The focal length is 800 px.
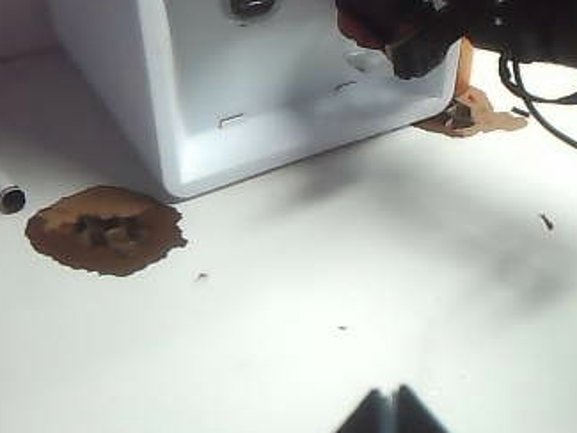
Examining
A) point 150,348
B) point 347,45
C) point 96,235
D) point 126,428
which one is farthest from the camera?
point 347,45

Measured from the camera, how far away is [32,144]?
65.5cm

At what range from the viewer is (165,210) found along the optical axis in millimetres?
587

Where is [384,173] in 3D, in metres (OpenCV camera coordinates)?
(0.073, -0.033, 0.611)

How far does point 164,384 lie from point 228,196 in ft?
0.547

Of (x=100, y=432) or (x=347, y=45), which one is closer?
(x=100, y=432)

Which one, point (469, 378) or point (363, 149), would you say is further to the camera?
point (363, 149)

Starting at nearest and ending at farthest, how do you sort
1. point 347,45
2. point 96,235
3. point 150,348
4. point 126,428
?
point 126,428 < point 150,348 < point 96,235 < point 347,45

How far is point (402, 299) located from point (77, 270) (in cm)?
21.3

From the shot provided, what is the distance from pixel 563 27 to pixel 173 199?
11.80 inches

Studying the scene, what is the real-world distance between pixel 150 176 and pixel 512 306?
0.285 m

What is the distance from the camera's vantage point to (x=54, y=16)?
28.98 inches

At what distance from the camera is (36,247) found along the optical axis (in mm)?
566

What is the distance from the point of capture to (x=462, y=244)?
0.550 metres

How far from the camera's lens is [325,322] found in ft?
1.645

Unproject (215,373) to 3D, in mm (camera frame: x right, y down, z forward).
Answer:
(-42, 91, 477)

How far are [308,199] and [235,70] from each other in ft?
0.359

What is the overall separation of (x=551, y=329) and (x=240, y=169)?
0.821ft

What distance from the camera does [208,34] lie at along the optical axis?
56.9 cm

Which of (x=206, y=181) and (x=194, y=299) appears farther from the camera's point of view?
(x=206, y=181)

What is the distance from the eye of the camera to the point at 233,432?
44.7cm

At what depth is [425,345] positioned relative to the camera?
19.07 inches

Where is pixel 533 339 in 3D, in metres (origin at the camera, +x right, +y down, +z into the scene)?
(0.151, 0.077, 0.484)
